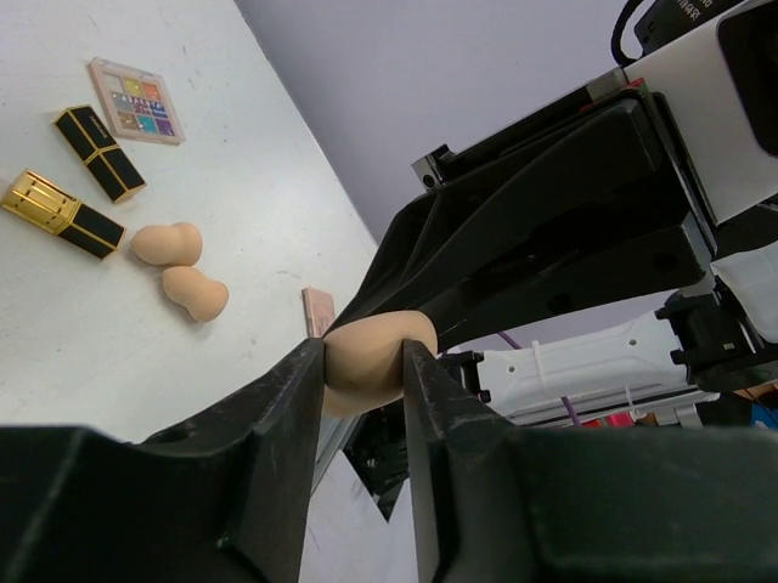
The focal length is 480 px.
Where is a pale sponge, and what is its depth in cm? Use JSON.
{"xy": [362, 351], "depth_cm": 14.1}
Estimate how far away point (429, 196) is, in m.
0.193
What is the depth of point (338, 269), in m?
0.643
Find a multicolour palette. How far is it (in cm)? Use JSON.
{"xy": [134, 94], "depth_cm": 44.4}
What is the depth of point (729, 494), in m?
0.031
